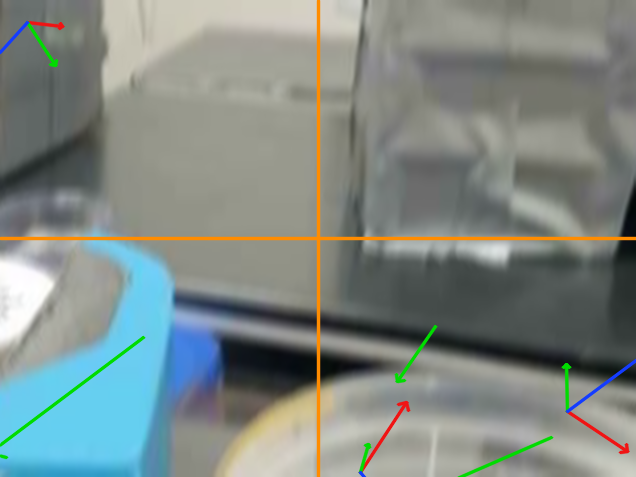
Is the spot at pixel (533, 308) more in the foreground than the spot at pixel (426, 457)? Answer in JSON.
{"estimate": false}

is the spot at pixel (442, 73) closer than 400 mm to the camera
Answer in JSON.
{"estimate": true}

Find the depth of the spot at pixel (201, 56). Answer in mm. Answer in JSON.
{"estimate_mm": 662}

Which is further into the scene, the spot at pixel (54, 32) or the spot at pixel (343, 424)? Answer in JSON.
{"estimate": "spot at pixel (54, 32)"}

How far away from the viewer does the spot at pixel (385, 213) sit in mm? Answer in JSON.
{"estimate_mm": 315}

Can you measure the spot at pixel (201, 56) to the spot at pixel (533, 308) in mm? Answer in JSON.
{"estimate_mm": 439}

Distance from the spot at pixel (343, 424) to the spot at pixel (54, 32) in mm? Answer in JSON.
{"estimate_mm": 252}

